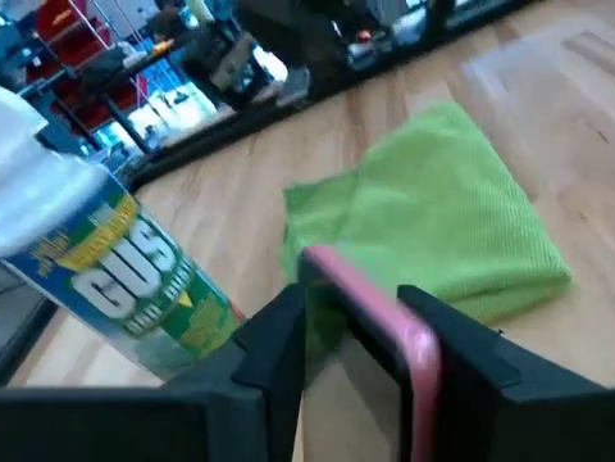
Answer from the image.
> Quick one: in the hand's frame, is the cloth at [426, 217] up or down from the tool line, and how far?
down by 0.029 metres
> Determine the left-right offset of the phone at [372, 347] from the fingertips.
right by 0.001 metres
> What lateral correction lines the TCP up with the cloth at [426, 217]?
right by 0.062 metres
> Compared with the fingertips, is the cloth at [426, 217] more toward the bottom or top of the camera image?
top
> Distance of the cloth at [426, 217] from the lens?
0.279 metres
